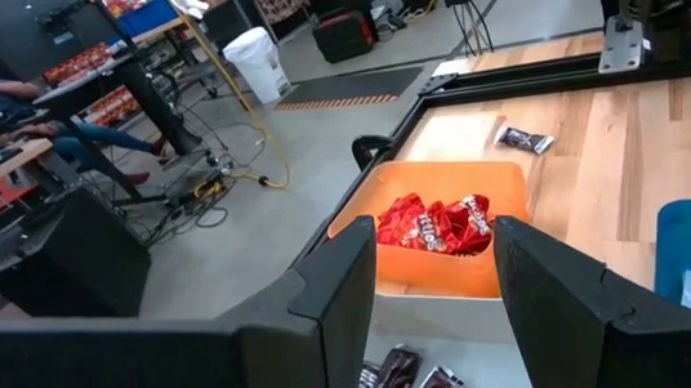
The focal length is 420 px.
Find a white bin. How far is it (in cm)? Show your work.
Pixel: (249, 52)
Edge pixels: (239, 36), (282, 89)
Apparent size = √((282 - 239)² + (89 - 36)²) = 68 px
Actual size ≈ 61.7 cm
Depth = focal length · actual size / apparent size = 420 · 61.7 / 68 = 381.1 cm
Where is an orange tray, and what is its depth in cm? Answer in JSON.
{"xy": [444, 273], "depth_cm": 36.6}
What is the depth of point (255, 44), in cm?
383.4
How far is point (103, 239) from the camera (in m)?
2.194
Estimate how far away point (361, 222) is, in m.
0.101
